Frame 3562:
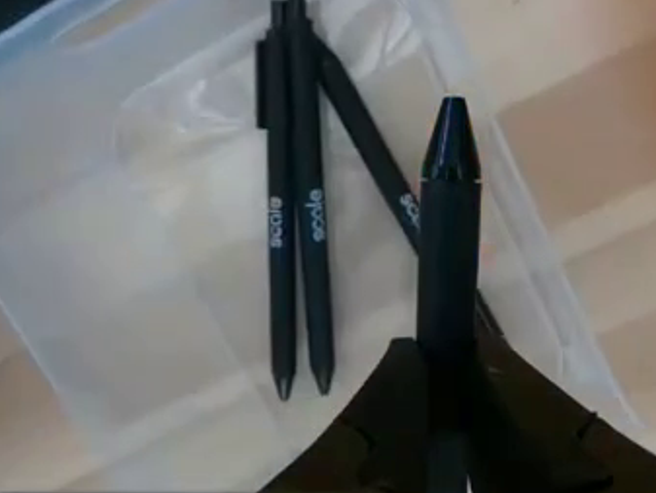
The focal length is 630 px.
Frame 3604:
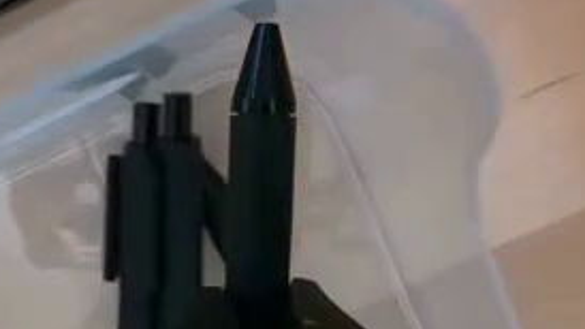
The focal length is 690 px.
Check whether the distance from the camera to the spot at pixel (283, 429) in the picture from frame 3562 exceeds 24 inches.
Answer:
no
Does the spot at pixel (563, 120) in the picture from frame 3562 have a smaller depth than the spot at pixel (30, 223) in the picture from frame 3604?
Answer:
no
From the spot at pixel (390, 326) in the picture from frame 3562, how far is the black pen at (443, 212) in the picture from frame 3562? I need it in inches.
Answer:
5.9 inches
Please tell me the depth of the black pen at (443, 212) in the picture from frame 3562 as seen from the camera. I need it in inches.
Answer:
4.0 inches
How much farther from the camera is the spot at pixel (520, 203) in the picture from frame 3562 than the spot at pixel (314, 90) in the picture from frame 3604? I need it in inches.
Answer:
2.5 inches
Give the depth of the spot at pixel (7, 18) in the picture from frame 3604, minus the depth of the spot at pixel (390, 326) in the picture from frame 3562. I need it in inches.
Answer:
-3.8 inches
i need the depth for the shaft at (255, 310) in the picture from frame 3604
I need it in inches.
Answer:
3.7 inches
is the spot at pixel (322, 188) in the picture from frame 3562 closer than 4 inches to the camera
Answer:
no
